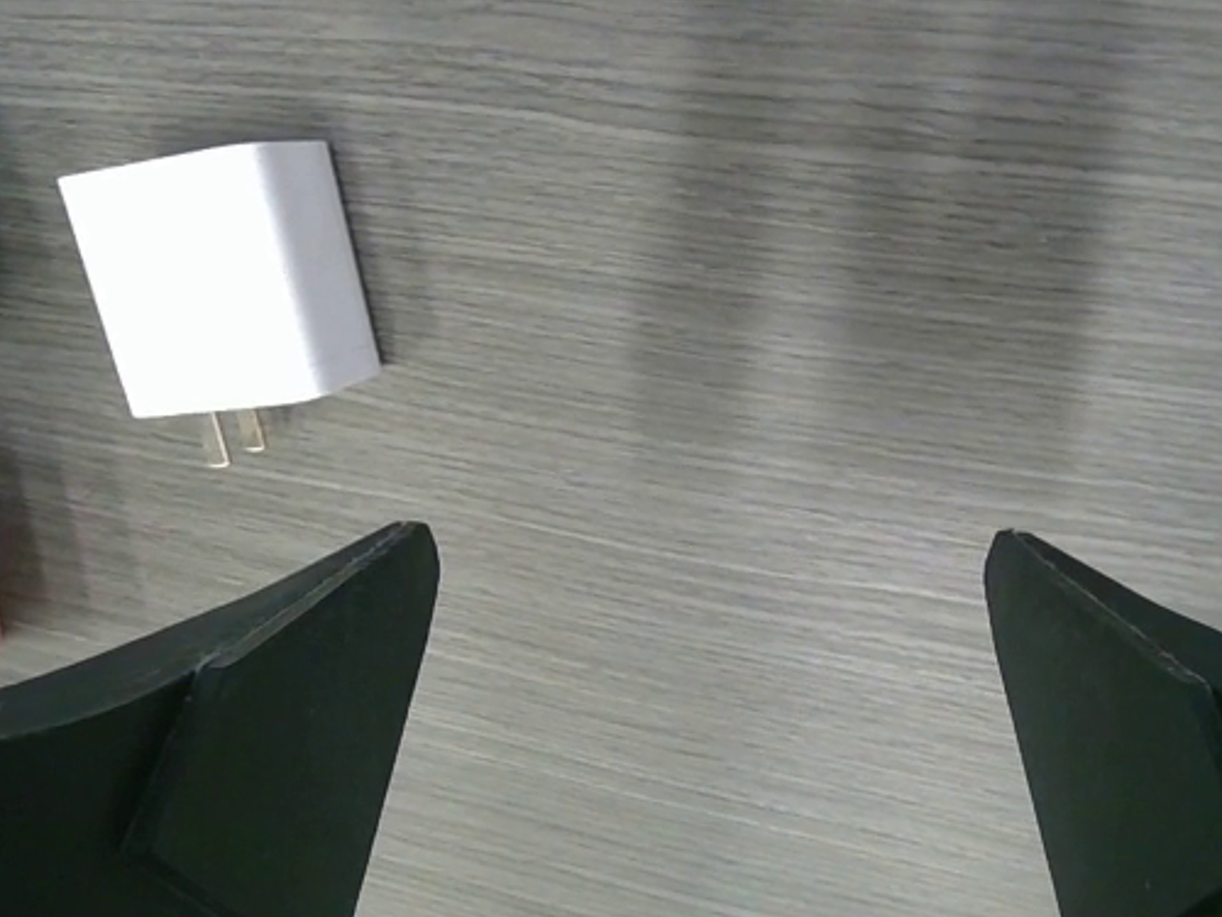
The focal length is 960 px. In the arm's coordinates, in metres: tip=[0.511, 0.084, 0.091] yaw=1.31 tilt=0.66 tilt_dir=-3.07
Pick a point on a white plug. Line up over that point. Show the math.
White plug: at (221, 282)
Spot straight below the gripper: (791, 428)
Gap right in the picture ≈ -0.120 m
Gap up in the picture ≈ 0.033 m
Picture right, in the arm's axes = (cos(yaw), sin(yaw)) = (cos(1.31), sin(1.31)) = (0.258, 0.966)
Picture up, in the arm's axes = (-sin(yaw), cos(yaw)) = (-0.966, 0.258)
Move = gap right × picture right + gap up × picture up = -0.120 × (0.258, 0.966) + 0.033 × (-0.966, 0.258) = (-0.063, -0.107) m
Target = tip + move = (0.511, 0.084) + (-0.063, -0.107) = (0.448, -0.023) m
Distance to move = √((-0.063)² + (-0.107)²) = 0.124 m
Lined up to begin with (within 0.02 m)? 0.124 ≥ 0.02, so no
